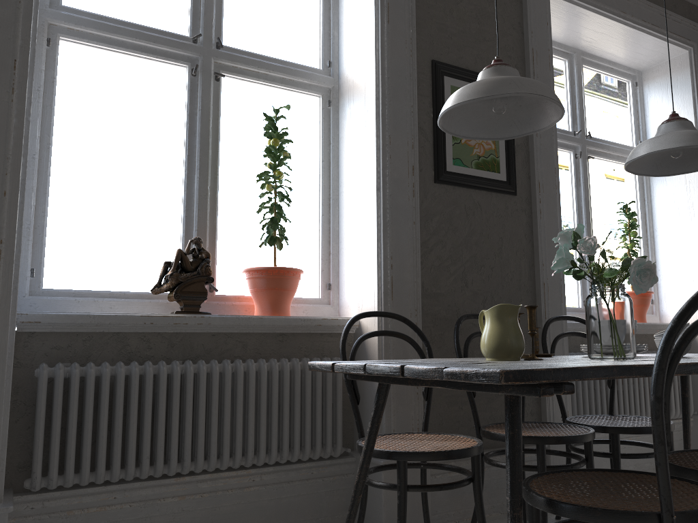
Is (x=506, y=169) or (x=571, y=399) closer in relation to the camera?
(x=506, y=169)

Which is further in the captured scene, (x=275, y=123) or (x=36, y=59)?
(x=275, y=123)

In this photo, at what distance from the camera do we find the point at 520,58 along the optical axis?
328 cm

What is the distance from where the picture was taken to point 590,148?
4083 millimetres

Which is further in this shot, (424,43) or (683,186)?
(683,186)

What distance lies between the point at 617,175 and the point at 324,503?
8753 mm

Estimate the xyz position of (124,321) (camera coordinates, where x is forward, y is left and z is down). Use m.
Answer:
(2.24, 0.93, 0.22)

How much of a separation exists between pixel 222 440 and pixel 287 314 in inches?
22.5

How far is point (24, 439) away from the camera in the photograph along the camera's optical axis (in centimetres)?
208

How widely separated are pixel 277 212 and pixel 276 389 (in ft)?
2.53

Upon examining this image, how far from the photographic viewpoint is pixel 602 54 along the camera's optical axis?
165 inches

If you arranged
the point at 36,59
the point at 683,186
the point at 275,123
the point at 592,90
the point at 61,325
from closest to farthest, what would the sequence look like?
the point at 61,325 < the point at 36,59 < the point at 275,123 < the point at 683,186 < the point at 592,90

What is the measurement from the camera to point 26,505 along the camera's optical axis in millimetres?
2022

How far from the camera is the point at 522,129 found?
198cm

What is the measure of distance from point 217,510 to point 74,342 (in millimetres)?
849

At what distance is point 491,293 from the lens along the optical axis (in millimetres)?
2962

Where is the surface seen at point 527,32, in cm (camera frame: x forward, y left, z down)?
(329, -83, -125)

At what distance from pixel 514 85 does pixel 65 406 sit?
1.86 metres

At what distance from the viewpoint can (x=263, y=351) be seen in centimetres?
256

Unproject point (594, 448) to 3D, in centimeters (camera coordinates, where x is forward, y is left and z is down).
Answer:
(347, -126, 108)

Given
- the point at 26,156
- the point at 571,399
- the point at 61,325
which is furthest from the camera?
the point at 571,399

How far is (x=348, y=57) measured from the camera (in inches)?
118

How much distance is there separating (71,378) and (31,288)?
451 mm
